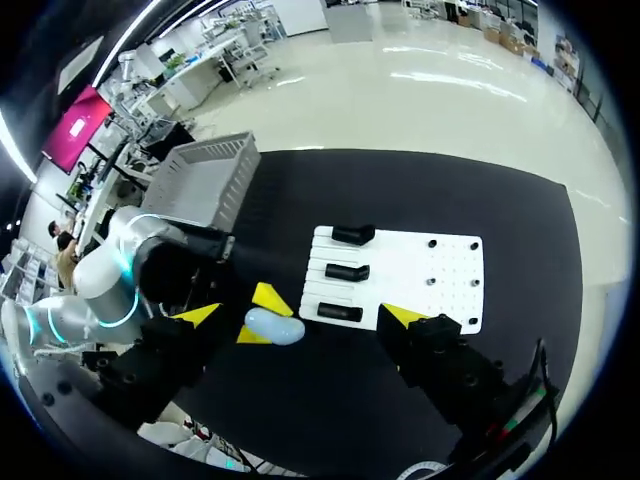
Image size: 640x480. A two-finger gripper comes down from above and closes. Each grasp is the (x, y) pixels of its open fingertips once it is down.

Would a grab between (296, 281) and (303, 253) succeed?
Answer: No

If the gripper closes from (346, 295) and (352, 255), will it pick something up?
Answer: Yes

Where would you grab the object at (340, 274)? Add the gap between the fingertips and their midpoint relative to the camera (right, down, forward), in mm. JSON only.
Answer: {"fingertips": [[347, 288], [350, 262]], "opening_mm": 42, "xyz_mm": [62, 64, 314]}

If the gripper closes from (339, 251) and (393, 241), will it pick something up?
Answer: No

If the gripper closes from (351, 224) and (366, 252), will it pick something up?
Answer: Yes

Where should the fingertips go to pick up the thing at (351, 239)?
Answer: [[353, 252], [355, 225]]

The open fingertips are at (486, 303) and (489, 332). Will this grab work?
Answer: No

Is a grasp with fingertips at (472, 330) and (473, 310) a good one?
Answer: Yes

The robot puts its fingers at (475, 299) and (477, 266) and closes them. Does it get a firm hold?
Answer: Yes

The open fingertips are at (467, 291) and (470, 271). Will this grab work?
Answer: No

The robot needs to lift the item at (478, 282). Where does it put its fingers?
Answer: [[475, 292], [476, 272]]

